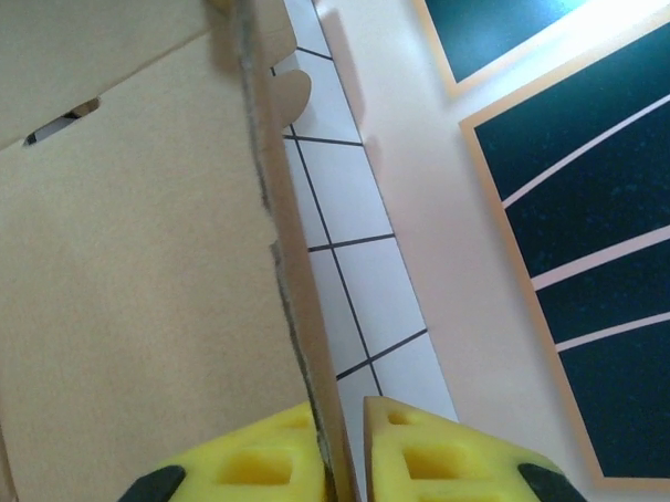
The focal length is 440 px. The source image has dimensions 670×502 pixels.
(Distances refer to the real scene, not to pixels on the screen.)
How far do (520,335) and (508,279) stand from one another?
1.96 inches

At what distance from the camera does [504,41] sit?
0.357m

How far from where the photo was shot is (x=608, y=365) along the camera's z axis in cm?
33.3

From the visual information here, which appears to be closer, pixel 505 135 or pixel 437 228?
pixel 505 135

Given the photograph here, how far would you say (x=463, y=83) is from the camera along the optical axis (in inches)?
15.01

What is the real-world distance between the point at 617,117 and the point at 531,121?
60mm

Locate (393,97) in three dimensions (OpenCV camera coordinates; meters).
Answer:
(0.057, -0.149, 0.427)

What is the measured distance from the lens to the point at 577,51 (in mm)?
324

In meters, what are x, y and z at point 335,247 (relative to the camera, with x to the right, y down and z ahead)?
(0.001, -0.003, 0.373)

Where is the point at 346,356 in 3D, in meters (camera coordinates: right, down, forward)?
(0.009, 0.082, 0.339)

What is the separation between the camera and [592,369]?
1.121ft

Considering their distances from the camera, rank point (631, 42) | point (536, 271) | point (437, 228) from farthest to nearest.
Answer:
1. point (437, 228)
2. point (536, 271)
3. point (631, 42)

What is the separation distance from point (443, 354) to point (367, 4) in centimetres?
35.2

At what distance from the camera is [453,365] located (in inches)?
16.41

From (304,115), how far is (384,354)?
0.737 ft

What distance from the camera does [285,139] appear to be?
371 mm

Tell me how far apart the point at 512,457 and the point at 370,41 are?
443 mm

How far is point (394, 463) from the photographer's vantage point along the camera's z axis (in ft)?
0.207

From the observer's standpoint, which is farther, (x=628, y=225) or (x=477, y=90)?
(x=477, y=90)

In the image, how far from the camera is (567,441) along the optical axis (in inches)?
14.11

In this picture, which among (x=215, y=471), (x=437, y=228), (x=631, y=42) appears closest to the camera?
(x=215, y=471)

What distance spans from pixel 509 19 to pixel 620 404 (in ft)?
1.040

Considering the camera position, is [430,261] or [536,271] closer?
[536,271]
